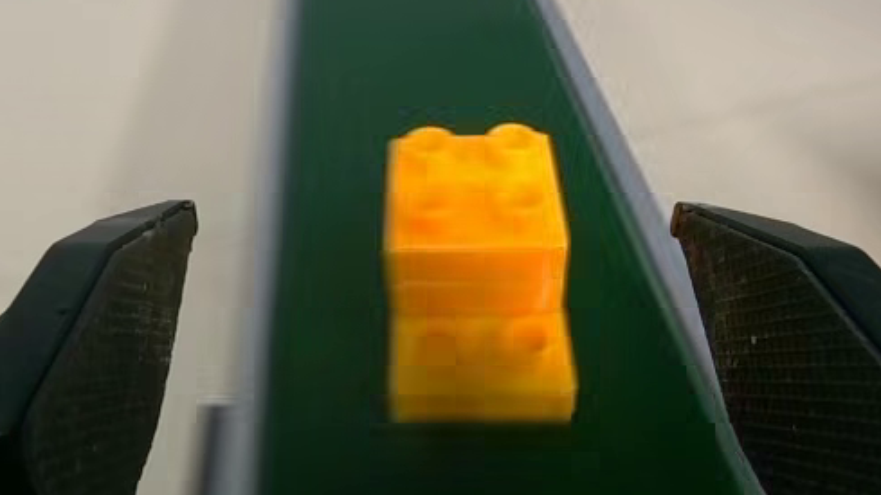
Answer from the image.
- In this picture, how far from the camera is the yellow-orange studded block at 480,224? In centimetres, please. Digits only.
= 10.6
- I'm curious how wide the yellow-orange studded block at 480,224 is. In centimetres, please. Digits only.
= 2.7
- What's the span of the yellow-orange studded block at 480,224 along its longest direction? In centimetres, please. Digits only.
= 4.7
